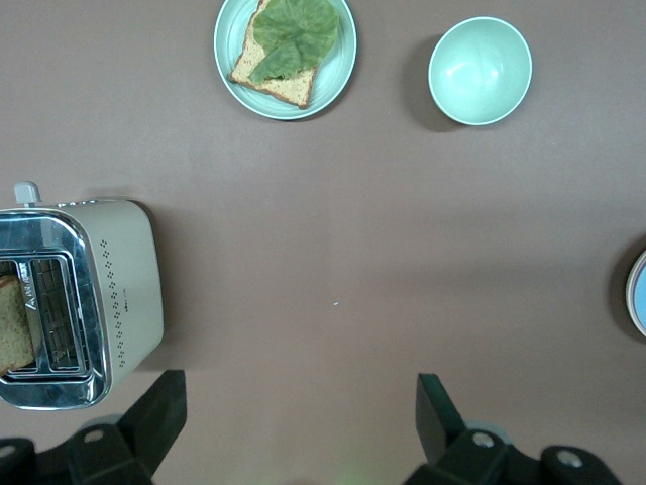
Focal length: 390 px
Would you say point (49,351) sits under 88 cm away from the camera? Return a boolean. Answer: True
At what distance from the camera does point (216,244) appear, in centimeters? No need to be exact. Answer: 62
Pick the farther one: point (81,432) or point (172,177). Answer: point (172,177)
When you look at this picture and think about how far things are from the camera, which would you say is nearer, point (264,193) or point (15,299)? Answer: point (15,299)
Not the pixel distance, the real one: how far is point (49,351) from point (15,299), in centimeters? No need to be exact. Answer: 7
